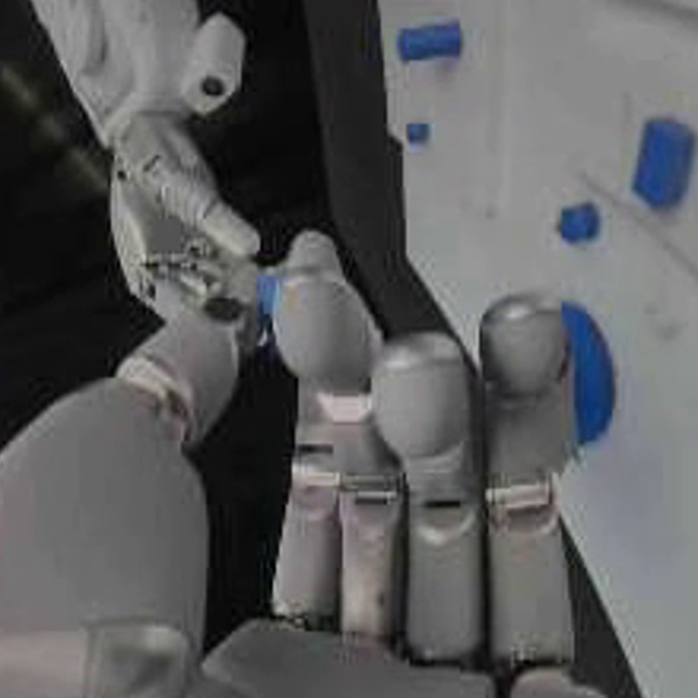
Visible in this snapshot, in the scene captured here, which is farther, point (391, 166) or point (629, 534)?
point (391, 166)

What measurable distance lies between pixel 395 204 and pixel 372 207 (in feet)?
0.29

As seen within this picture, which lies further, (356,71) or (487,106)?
(356,71)

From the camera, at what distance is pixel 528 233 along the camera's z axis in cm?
24.0

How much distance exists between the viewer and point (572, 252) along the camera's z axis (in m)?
0.20

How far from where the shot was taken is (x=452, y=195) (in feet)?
1.03

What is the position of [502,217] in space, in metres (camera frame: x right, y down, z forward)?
(0.098, -0.066, 0.260)

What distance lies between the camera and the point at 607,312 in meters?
0.19

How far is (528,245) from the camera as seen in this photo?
0.24m

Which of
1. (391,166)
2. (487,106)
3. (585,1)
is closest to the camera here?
(585,1)

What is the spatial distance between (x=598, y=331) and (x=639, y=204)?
6.0 centimetres

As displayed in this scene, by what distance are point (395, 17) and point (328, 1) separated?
247 mm

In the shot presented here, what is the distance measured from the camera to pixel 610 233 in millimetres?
174

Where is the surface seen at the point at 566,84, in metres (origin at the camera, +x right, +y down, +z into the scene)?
(0.102, -0.096, 0.173)

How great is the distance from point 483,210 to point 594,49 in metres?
0.13

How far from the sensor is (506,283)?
10.93 inches

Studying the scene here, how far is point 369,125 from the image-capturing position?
48.5cm

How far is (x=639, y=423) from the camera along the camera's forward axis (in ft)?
0.58

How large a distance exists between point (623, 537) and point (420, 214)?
27.8 centimetres

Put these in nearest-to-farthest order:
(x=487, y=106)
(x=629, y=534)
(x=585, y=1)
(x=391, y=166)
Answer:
1. (x=585, y=1)
2. (x=629, y=534)
3. (x=487, y=106)
4. (x=391, y=166)

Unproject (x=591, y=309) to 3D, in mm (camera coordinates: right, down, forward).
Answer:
(121, -17, 199)

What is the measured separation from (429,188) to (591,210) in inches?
7.40

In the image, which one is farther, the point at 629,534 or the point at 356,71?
the point at 356,71
